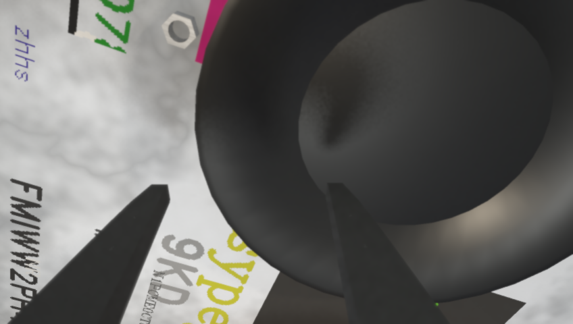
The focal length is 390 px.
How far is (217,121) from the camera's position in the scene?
0.417 ft

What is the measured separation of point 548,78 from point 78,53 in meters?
0.158

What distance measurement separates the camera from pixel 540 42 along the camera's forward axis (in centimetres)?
12.1

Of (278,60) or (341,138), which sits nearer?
(278,60)

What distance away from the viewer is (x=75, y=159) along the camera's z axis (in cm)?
15.5

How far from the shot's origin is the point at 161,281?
7.44 inches

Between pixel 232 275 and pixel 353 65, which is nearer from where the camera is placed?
pixel 353 65

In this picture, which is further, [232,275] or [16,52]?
[232,275]

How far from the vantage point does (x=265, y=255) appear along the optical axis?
155mm

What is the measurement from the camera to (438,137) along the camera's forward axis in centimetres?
14.0

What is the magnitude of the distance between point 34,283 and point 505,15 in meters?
0.232

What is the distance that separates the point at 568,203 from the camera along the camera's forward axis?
143 millimetres

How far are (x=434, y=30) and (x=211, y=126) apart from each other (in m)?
0.077

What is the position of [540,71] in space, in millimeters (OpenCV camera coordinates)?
(83, -30, 126)

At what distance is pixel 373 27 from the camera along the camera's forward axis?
0.121 meters

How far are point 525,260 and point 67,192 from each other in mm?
190

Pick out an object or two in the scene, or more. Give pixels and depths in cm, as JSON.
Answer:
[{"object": "plate", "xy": [395, 132], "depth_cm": 13.9}, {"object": "nut", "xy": [173, 36], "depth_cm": 12.5}]

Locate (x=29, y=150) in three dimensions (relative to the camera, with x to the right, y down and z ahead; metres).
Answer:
(-0.102, -0.005, 0.153)
